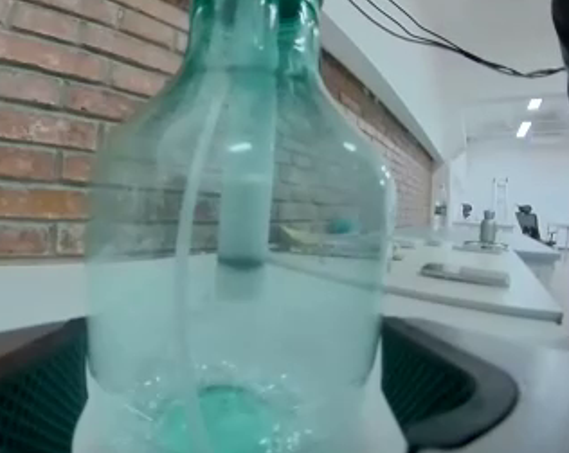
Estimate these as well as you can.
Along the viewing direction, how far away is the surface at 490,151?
3.9 m

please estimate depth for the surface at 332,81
1.0 m

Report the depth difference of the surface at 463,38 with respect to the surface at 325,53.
1.1 m

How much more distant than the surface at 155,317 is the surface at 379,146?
1.3 m

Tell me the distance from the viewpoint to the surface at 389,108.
1.4 m

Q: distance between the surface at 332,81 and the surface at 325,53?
0.1 m

